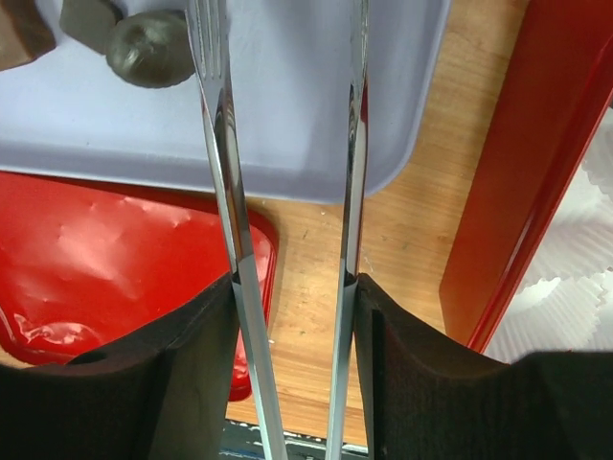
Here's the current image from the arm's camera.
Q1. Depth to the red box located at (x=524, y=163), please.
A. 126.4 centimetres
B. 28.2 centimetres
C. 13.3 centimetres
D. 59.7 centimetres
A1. C

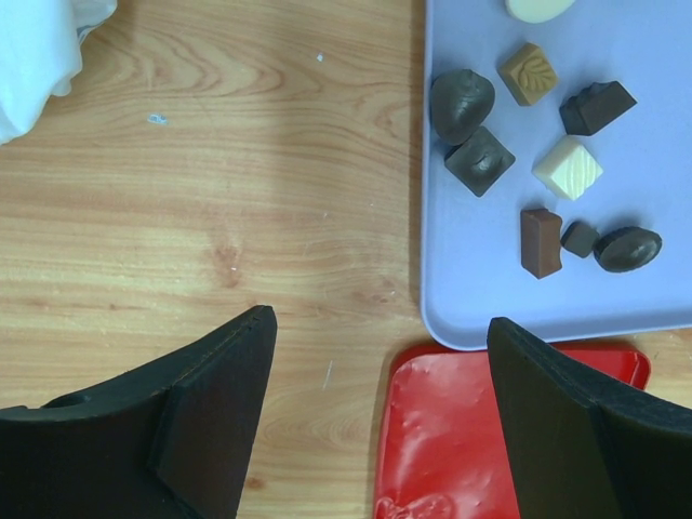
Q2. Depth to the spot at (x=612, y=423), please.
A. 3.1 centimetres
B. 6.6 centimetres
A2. B

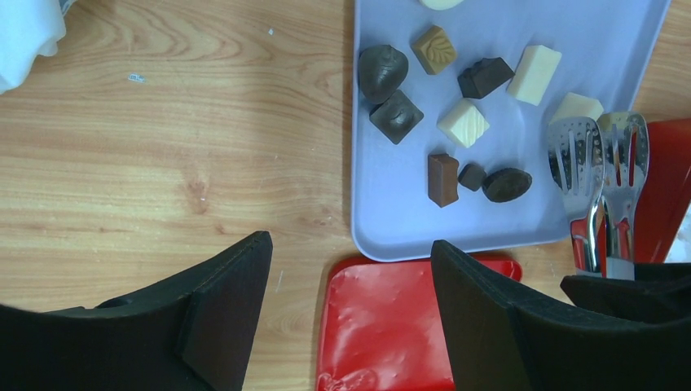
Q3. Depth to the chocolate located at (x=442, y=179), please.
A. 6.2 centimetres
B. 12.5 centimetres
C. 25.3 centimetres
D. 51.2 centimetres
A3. C

